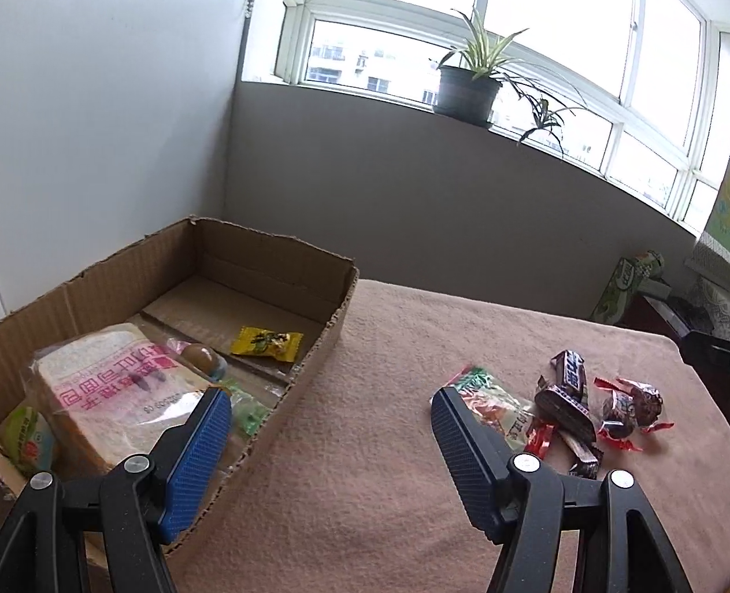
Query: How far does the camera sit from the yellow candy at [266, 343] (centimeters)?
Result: 24.6 centimeters
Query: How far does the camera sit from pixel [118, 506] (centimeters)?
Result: 5.1 centimeters
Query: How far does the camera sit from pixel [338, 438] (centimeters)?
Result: 21.0 centimeters
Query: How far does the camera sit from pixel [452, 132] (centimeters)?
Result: 69.2 centimeters
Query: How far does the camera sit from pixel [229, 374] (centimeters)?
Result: 22.7 centimeters
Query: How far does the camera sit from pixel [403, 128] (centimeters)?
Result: 68.5 centimeters
